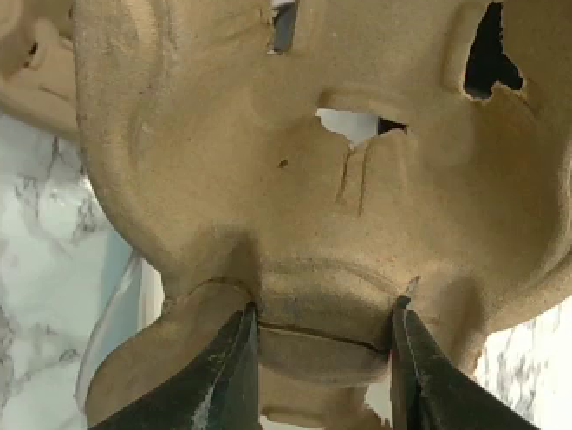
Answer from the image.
Q1. Of the point at (512, 304) and the point at (200, 366), which one is farther from the camera?
(A) the point at (200, 366)
(B) the point at (512, 304)
A1. (B)

Q2. What's the range from the camera to the point at (552, 130)?
(A) 13 centimeters
(B) 6 centimeters
A2. (A)

Q3. I want to know how far the point at (240, 312) is from the camera.
(A) 14 centimeters
(B) 23 centimeters
A3. (A)

Q4. Which has more distance from the camera: the point at (564, 231) or the point at (524, 408)?
(A) the point at (524, 408)
(B) the point at (564, 231)
A4. (A)

